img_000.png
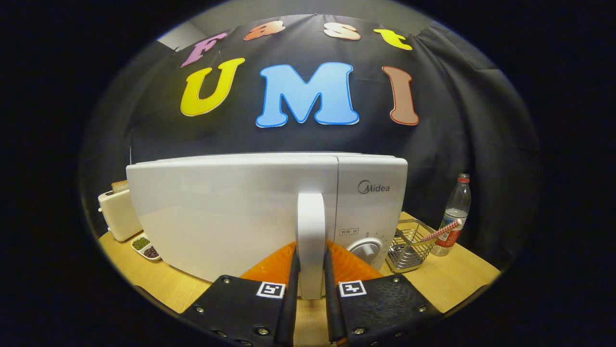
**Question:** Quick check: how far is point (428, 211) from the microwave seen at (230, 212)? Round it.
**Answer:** ~66 centimeters

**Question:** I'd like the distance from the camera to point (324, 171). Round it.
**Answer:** ~12 centimeters

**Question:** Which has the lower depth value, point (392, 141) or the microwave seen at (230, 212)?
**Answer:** the microwave seen at (230, 212)

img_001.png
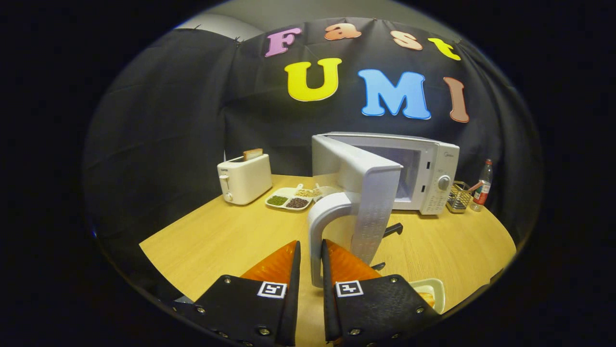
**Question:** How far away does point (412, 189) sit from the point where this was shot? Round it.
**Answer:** ~37 centimeters

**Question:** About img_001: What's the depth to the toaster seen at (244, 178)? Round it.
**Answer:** ~47 centimeters

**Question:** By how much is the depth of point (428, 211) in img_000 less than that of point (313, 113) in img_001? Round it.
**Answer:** 22 centimeters

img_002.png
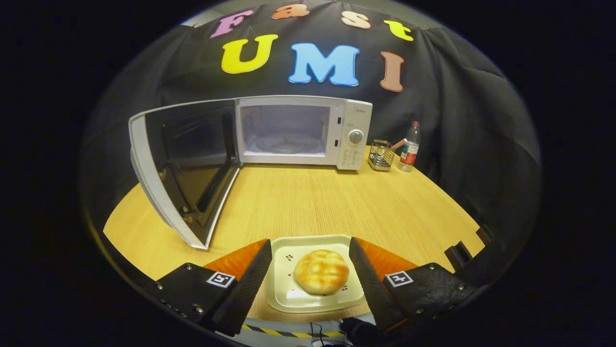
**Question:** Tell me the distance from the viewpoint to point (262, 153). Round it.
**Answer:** ~44 centimeters

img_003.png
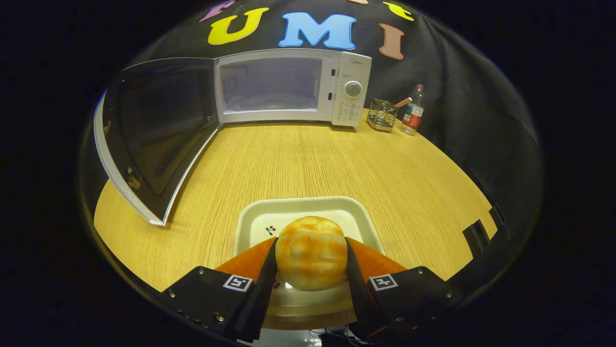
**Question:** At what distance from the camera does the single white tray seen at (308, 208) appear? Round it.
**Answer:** ~18 centimeters

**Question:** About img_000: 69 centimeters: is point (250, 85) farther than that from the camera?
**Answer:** no

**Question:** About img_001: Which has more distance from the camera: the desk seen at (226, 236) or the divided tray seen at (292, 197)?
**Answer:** the divided tray

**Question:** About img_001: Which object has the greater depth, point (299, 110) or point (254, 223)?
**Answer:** point (299, 110)

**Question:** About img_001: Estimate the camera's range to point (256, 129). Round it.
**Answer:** ~80 centimeters

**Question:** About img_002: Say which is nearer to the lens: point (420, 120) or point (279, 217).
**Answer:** point (279, 217)

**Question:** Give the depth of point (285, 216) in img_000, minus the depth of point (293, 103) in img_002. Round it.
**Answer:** -22 centimeters

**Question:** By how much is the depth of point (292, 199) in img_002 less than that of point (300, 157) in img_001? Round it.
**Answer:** 45 centimeters

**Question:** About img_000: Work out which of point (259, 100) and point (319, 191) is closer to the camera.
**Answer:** point (319, 191)

